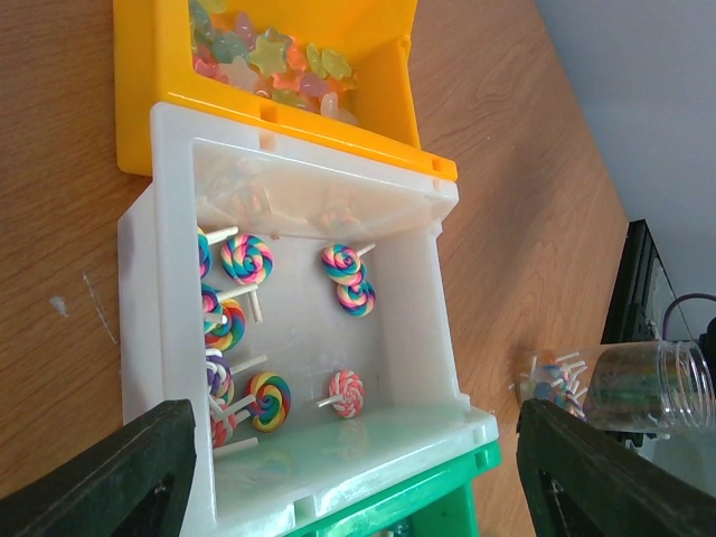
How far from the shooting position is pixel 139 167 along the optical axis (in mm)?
178

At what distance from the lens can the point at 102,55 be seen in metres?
0.189

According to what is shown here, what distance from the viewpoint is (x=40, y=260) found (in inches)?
6.24

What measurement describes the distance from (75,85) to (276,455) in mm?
170

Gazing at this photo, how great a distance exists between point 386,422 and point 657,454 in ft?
1.756

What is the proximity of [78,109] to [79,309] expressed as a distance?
0.083m

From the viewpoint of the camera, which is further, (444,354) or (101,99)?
(444,354)

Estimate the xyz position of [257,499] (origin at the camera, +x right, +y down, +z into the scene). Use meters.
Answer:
(-0.026, 0.062, 0.118)

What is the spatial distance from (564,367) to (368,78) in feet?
0.863

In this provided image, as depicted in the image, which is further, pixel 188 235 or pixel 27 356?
pixel 27 356

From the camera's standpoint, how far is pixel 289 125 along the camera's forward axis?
14.7 cm

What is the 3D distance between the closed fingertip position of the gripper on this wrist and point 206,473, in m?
0.042

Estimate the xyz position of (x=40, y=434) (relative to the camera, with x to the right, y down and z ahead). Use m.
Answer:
(-0.107, 0.056, 0.148)

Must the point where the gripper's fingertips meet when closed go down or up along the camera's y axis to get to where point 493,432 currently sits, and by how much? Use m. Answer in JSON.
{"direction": "down", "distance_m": 0.036}

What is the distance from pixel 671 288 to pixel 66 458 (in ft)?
3.033

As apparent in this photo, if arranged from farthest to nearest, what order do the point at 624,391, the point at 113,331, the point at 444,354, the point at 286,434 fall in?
1. the point at 624,391
2. the point at 444,354
3. the point at 286,434
4. the point at 113,331

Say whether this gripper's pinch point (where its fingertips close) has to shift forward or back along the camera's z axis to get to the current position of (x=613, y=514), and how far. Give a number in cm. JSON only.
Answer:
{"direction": "back", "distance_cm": 3.4}

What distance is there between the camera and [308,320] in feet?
0.753

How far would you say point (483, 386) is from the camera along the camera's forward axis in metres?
0.331

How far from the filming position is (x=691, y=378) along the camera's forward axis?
0.948 feet

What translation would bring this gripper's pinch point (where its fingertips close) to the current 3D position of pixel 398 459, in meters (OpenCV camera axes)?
(0.015, 0.031, 0.055)

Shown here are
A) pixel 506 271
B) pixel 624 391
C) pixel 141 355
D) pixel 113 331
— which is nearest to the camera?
pixel 141 355

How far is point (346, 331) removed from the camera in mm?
245

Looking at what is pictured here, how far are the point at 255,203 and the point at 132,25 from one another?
3.08 inches

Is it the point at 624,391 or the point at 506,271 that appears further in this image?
the point at 506,271

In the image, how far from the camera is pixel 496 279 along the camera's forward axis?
0.375m

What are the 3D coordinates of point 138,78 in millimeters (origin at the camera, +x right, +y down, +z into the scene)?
(-79, -70, 158)
